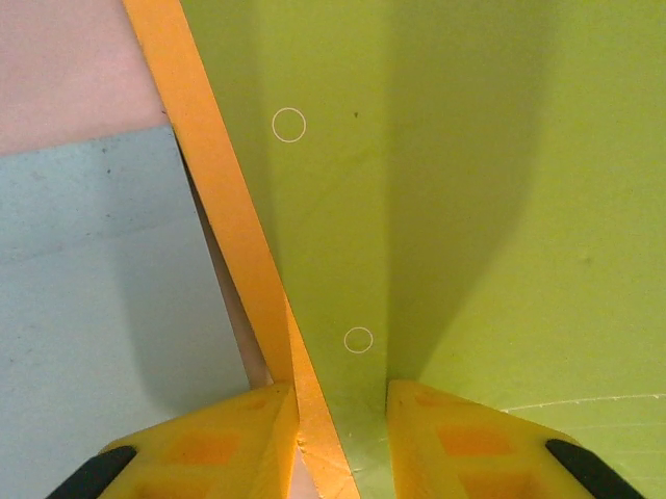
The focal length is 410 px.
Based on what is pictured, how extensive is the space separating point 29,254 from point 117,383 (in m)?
0.029

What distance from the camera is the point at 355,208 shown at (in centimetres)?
7.9

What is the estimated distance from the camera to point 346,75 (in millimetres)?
72

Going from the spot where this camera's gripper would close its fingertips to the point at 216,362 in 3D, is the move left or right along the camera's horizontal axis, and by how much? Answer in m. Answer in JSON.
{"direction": "left", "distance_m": 0.026}

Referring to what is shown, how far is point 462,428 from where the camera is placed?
0.232 ft

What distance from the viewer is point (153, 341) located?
8.0 cm

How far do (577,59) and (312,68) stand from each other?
0.048m

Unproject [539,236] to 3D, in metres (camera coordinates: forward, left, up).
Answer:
(0.083, -0.042, 0.003)

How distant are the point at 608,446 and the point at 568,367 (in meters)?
0.028

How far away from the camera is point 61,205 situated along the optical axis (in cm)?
7.2

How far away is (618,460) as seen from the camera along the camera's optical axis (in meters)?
0.103

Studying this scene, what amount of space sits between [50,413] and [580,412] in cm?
11.5

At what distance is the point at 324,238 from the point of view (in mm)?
80

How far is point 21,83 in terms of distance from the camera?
6.9 centimetres

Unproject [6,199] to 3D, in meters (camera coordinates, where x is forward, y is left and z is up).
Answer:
(0.069, 0.056, 0.009)

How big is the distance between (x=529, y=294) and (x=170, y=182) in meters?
0.076

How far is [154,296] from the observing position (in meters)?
0.079

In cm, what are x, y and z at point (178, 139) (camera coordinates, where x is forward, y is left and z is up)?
(7.3, 2.8, 2.0)

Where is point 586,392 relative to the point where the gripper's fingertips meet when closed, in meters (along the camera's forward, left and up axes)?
(0.002, -0.058, 0.001)

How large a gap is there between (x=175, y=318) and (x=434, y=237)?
54mm

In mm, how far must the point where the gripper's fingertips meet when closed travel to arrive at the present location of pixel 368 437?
12
